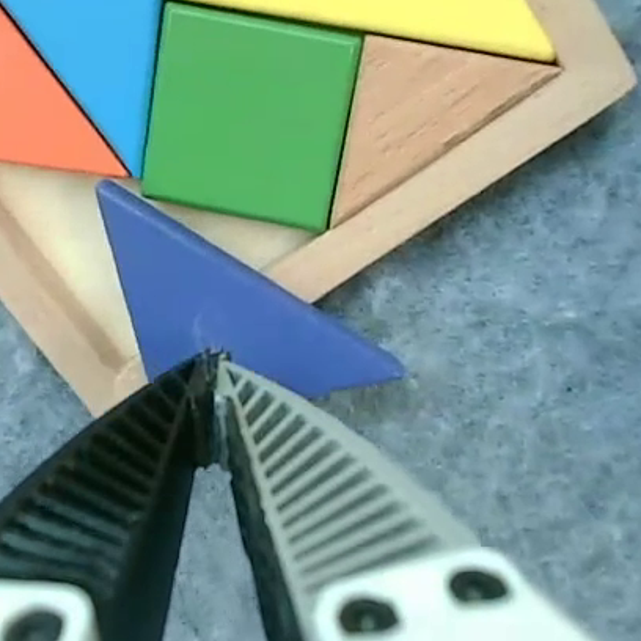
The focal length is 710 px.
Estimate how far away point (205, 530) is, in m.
0.160
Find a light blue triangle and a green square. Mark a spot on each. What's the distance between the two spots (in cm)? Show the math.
Light blue triangle: at (74, 43), depth ≈ 12.8 cm
Green square: at (247, 113), depth ≈ 12.8 cm
Difference in the image plane ≈ 3.4 cm
Depth difference = 12.8 − 12.8 = 0.0 cm
Total distance = √(difference in the image plane² + depth difference²) = √(3.4² + 0.0²) = 3.4 cm
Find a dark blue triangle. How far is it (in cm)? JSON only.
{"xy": [216, 308], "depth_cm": 13.2}
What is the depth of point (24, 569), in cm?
8.0
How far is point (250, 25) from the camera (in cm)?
12.4
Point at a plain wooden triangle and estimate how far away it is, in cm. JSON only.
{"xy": [428, 106], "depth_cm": 12.5}
